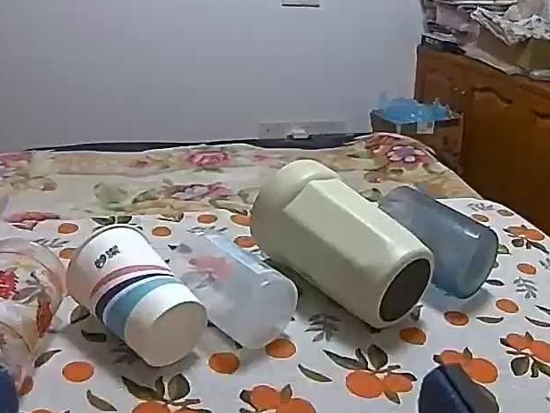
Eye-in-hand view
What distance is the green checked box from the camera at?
No green checked box in view, so I can't say.

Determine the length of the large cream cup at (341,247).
Judging from the image, the large cream cup at (341,247) is about 5.9 inches long.

